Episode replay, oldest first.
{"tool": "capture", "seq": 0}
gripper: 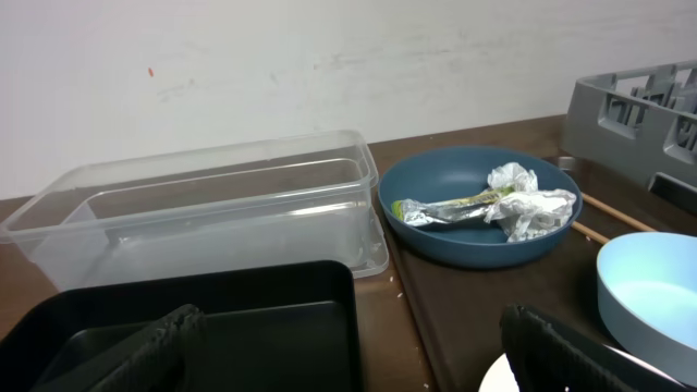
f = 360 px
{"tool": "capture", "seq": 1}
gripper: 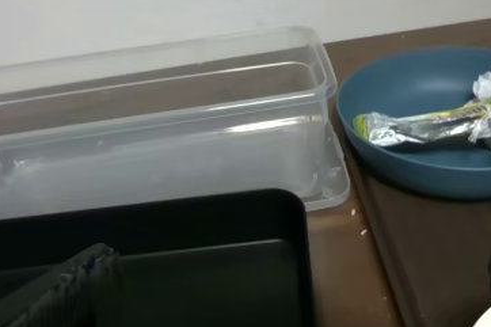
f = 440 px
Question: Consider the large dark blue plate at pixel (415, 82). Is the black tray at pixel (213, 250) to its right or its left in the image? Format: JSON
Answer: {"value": "left"}

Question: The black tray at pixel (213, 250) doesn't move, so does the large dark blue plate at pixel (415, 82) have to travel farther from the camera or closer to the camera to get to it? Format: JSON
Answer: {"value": "closer"}

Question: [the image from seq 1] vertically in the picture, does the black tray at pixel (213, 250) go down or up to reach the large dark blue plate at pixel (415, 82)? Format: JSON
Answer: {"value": "up"}

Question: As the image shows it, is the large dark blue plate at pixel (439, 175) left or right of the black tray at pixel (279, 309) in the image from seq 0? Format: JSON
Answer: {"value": "right"}

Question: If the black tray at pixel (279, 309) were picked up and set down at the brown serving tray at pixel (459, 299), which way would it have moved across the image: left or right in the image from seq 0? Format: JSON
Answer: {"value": "right"}

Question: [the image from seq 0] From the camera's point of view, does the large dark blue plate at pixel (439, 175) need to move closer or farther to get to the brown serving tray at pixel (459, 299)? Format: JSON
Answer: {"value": "closer"}

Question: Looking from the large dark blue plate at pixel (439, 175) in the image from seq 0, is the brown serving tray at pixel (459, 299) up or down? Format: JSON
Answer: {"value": "down"}

